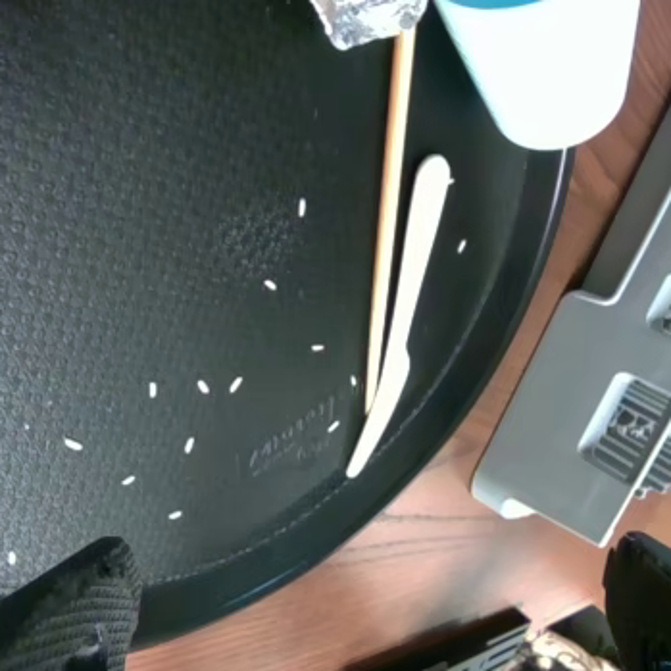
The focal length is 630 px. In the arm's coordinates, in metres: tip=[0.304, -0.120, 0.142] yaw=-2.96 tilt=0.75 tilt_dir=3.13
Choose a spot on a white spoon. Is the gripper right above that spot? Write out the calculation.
White spoon: at (431, 183)
Going straight down, the gripper lands at: (34, 252)
Gap right in the picture ≈ 0.167 m
Gap up in the picture ≈ -0.014 m (as if seen from straight overhead; perspective puts the point's pixel above the landing spot)
Picture right, in the arm's axes = (cos(yaw), sin(yaw)) = (cos(-2.96), sin(-2.96)) = (-0.984, -0.181)
Picture up, in the arm's axes = (-sin(yaw), cos(yaw)) = (0.181, -0.984)
Move = gap right × picture right + gap up × picture up = 0.167 × (-0.984, -0.181) + (-0.014) × (0.181, -0.984) = (-0.167, -0.016) m
Target = tip + move = (0.304, -0.120) + (-0.167, -0.016) = (0.137, -0.136) m
Distance to move = √((-0.167)² + (-0.016)²) = 0.168 m
Lined up (within 0.02 m)? 0.168 ≥ 0.02, so no
